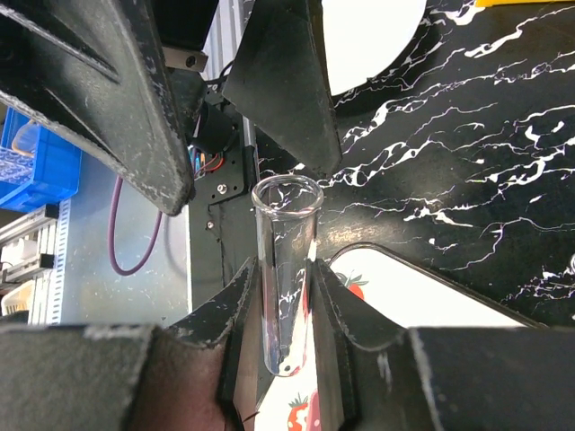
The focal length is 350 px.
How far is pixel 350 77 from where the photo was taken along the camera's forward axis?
15.47 inches

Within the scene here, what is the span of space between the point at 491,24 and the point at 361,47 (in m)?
0.14

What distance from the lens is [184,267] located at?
1.682ft

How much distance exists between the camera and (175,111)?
0.09m

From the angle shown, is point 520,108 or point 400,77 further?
point 400,77

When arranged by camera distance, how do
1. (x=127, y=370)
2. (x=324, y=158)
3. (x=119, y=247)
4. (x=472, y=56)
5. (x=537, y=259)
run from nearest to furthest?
(x=127, y=370)
(x=324, y=158)
(x=537, y=259)
(x=472, y=56)
(x=119, y=247)

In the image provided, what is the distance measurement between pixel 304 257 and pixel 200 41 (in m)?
0.13

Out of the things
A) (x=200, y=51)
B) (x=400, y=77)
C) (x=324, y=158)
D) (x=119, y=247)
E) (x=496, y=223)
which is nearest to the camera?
(x=324, y=158)

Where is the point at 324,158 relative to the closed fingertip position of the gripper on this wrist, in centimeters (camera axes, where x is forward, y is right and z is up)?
(0.5, 1.6, 4.6)

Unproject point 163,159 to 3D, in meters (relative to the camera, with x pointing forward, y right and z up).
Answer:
(0.088, -0.032, 0.015)

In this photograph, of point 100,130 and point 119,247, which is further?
point 119,247

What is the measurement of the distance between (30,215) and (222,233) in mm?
545

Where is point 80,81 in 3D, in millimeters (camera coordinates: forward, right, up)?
(97, -59, 39)

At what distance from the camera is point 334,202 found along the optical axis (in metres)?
0.41

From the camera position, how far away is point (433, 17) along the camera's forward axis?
40.0 cm

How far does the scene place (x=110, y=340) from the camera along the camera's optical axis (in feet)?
0.11

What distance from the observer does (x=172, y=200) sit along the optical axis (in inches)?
3.60

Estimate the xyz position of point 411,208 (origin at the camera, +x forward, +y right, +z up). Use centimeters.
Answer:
(36.7, 12.5, 1.1)

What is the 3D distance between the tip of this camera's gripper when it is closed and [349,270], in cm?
24.0

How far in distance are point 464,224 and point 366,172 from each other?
0.12 m

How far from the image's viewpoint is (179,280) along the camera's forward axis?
0.51 meters

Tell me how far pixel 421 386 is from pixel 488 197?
35.0 centimetres

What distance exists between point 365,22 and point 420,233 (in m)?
0.27

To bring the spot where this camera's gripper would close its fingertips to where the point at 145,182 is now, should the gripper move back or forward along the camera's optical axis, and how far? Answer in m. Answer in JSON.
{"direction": "back", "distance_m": 0.055}

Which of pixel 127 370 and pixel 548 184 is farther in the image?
pixel 548 184

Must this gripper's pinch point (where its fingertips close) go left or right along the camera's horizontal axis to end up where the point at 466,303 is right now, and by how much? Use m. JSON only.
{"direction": "right", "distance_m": 0.158}

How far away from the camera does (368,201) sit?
393 millimetres
